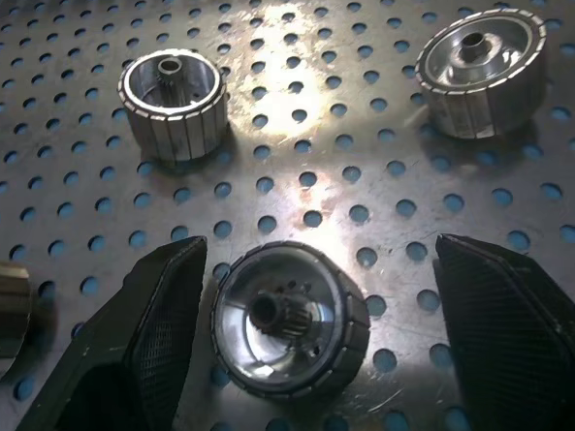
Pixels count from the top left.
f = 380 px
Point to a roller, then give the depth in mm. (288, 319), 90 mm
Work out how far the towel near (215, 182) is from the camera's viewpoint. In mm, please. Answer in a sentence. This photo doesn't show any towel.
